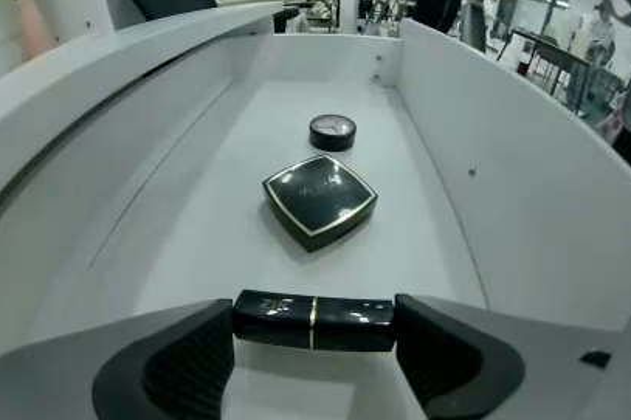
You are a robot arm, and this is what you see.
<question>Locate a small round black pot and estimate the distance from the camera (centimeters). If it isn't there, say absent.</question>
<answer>(331, 132), 22.7 centimeters</answer>
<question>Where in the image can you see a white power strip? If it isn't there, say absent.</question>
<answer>absent</answer>
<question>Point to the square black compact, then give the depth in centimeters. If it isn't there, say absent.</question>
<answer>(321, 199), 16.0 centimeters</answer>
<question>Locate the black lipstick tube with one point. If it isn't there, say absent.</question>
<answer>(313, 321)</answer>
